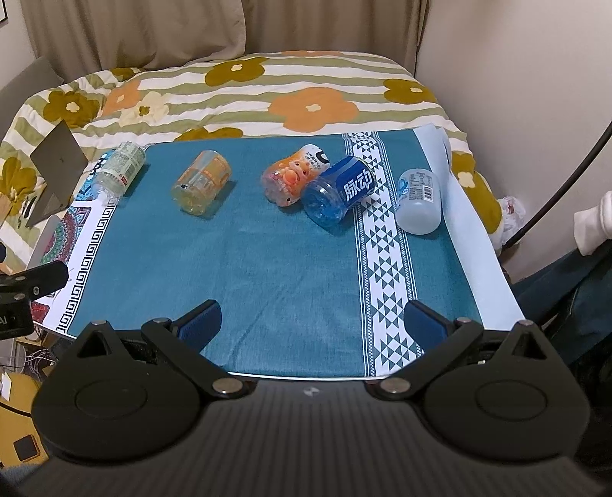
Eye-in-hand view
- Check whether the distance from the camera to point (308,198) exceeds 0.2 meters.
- Yep.
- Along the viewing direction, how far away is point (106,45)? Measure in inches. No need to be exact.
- Roughly 36 inches from the viewpoint.
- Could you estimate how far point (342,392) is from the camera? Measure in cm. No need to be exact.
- It's about 6 centimeters away.
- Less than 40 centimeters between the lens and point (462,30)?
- Nope.
